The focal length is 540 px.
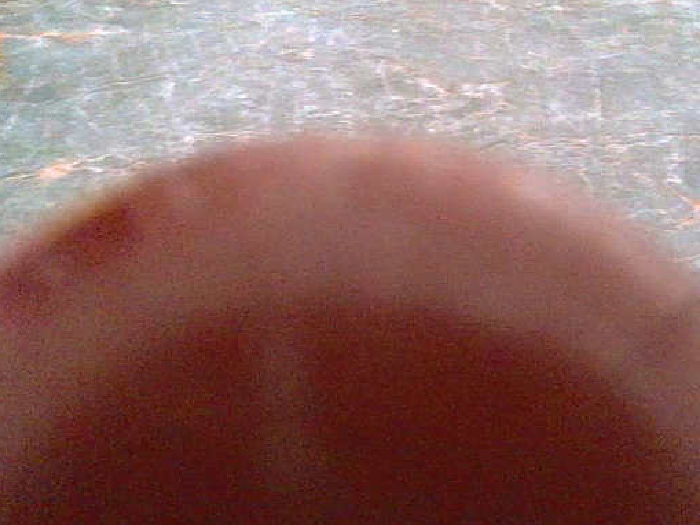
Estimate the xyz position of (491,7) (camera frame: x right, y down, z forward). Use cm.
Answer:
(9.8, -17.6, 36.4)

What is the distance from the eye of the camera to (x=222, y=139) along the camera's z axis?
308 millimetres

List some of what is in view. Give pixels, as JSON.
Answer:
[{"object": "blurred dark red-brown dome", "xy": [354, 397]}]

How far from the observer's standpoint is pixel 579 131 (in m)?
0.319

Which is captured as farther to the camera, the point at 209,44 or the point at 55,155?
the point at 209,44

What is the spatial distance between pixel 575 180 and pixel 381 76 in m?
0.133

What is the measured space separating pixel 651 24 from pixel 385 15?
0.615 ft

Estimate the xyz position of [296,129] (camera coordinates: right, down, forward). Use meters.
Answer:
(-0.030, -0.076, 0.313)

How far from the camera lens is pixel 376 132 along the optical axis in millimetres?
314

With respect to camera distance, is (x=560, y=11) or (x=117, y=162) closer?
(x=117, y=162)

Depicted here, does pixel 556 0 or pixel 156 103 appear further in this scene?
pixel 556 0

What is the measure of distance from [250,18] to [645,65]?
0.262m

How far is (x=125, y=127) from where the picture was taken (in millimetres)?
311

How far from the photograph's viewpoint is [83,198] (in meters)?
0.290

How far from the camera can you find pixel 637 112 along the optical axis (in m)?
0.327

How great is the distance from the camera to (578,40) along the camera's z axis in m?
0.353

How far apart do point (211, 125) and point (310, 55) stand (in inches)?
3.12

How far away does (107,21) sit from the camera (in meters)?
0.348
